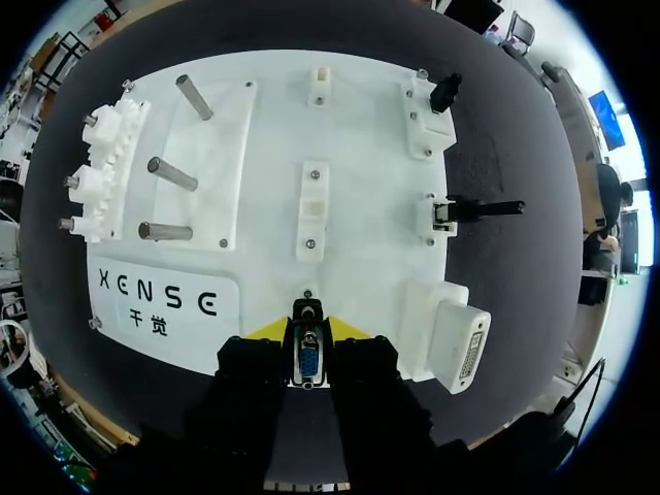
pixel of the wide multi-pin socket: <461, 345>
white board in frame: Yep
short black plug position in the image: <443, 93>
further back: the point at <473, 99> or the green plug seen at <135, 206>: No green plug in this image
